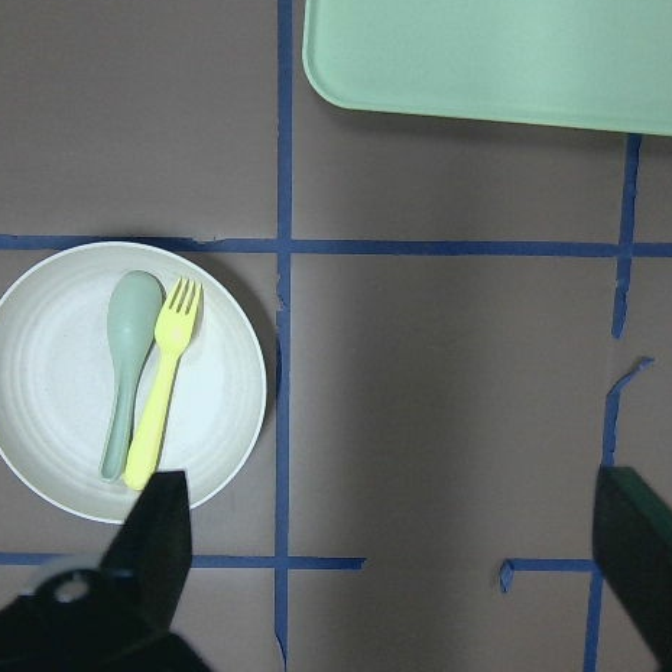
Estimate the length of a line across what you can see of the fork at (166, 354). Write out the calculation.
Physical span ≈ 15.6 cm
Endpoints: (131, 487), (187, 279)
Span in pixels = √((187 - 131)² + (487 - 279)²) = 215 px
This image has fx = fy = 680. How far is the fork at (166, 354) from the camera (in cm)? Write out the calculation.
Distance from the camera = focal length × physical span / span in pixels = 680 × 15.6 / 215 = 49.3 cm
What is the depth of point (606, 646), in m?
0.519
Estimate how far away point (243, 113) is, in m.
0.458
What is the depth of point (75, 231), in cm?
47.1
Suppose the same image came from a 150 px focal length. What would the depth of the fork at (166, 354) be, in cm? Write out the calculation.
Distance from the camera = focal length × physical span / span in pixels = 150 × 15.6 / 215 = 10.9 cm
